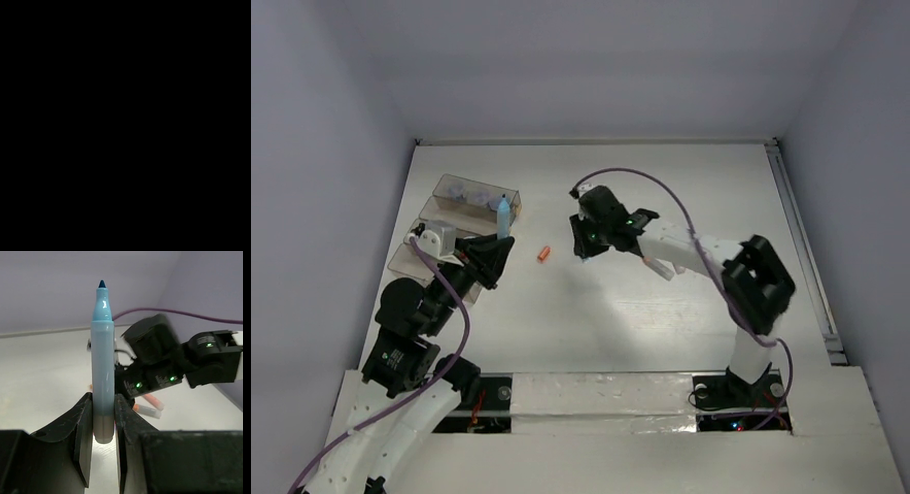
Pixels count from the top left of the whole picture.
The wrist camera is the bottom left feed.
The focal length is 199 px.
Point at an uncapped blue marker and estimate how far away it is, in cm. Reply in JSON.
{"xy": [101, 347], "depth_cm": 11.6}
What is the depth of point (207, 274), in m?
0.80
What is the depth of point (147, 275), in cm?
85.2
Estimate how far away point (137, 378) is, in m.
0.33
